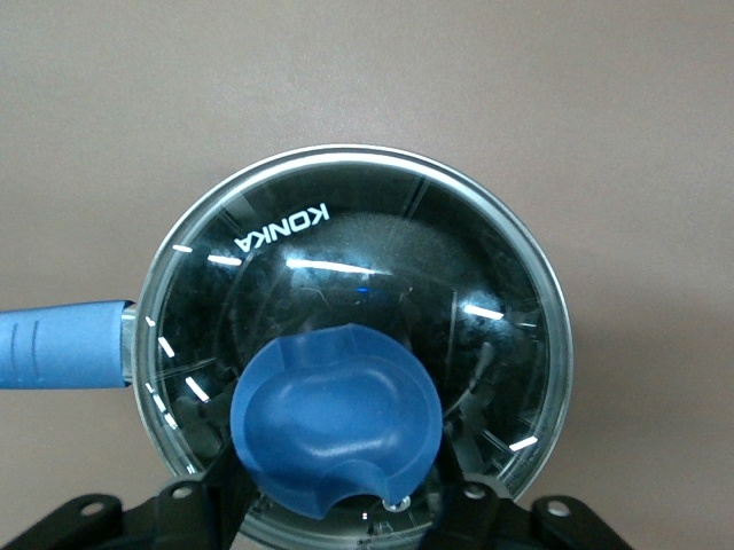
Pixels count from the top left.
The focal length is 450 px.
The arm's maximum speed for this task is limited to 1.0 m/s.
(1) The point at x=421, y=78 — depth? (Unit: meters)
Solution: about 0.237 m
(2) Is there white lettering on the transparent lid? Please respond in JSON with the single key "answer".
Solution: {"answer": "yes"}
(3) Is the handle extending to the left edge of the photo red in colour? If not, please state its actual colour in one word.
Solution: Blue
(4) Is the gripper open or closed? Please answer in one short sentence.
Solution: The gripper is open, with its fingers apart.
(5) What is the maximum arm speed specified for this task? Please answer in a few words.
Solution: 1.0 m/s
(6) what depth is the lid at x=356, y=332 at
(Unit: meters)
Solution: about 0.132 m
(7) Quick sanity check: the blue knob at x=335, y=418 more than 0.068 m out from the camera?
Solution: yes
